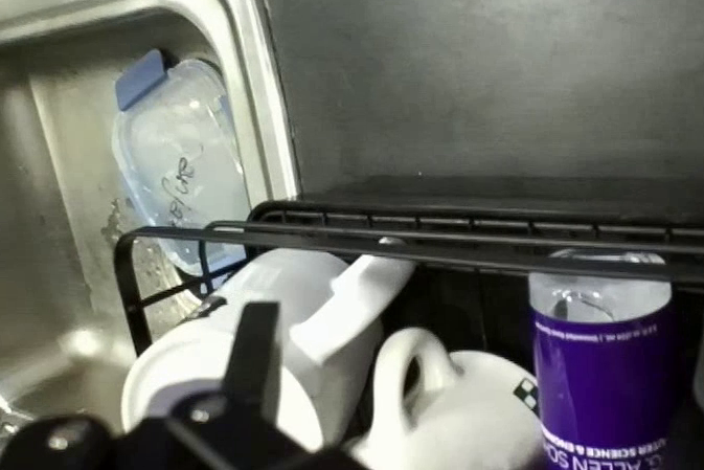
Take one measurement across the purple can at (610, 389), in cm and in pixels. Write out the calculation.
Actual span ~ 4.8 cm
Opposite edges: (538, 394), (677, 385)
Span in the image = sqrt((677 - 538)**2 + (394 - 385)**2) = 139 px
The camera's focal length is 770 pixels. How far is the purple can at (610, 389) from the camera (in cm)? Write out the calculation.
Distance = focal length * actual span / span in the image = 770 * 4.8 / 139 = 26.6 cm
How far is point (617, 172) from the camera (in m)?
0.34
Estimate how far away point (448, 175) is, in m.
0.40
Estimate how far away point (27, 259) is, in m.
0.84
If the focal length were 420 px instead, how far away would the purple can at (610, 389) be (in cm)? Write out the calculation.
Distance = focal length * actual span / span in the image = 420 * 4.8 / 139 = 14.5 cm
